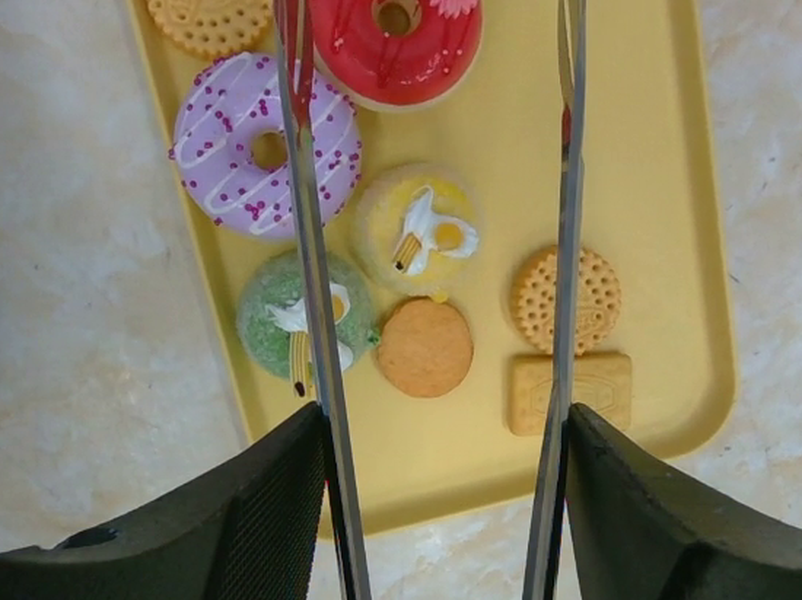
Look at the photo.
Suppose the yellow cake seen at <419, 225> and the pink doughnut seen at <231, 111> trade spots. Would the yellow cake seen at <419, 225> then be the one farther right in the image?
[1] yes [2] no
2
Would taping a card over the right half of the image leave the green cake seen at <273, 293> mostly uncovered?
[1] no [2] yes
2
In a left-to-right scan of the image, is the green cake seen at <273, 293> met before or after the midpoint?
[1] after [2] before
2
